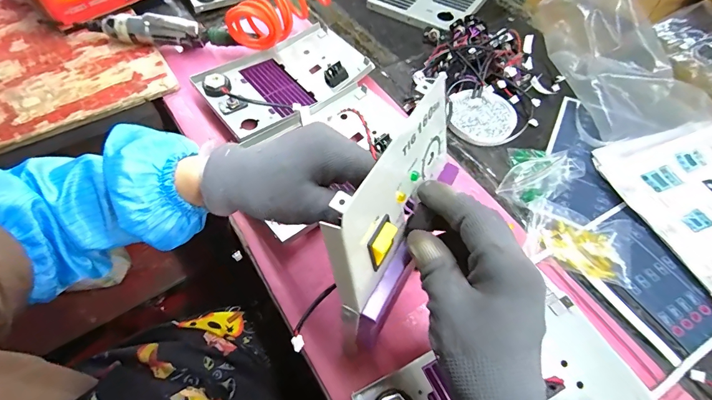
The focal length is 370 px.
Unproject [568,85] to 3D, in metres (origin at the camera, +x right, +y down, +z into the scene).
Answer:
(0.337, -0.181, 0.587)

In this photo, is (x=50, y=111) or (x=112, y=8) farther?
(x=112, y=8)

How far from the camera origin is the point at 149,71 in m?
0.576

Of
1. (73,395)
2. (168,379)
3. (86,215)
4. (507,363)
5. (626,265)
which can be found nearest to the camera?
(507,363)

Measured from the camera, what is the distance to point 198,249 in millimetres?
1042

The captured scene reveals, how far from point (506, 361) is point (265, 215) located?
0.576 ft

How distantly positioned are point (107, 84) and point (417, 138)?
21.65 inches

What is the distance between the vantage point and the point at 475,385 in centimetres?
19.8

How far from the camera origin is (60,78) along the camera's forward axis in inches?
22.39

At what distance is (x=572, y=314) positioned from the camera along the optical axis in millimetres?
359

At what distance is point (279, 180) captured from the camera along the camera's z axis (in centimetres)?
25.2

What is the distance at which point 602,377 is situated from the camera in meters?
0.337

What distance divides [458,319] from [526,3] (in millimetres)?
752

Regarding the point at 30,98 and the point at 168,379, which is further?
the point at 30,98

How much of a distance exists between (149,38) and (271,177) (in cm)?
50.3

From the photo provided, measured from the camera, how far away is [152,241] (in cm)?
29.3

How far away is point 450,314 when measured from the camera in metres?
0.209

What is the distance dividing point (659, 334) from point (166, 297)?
1056 millimetres

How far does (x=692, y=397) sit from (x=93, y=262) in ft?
1.876

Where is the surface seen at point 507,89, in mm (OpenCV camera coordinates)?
(231, -168, 566)

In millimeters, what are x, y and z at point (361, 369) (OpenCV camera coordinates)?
(5, 163, 357)

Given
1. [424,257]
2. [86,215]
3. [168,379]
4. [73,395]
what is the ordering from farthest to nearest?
[168,379], [86,215], [73,395], [424,257]

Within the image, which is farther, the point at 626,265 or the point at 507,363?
the point at 626,265
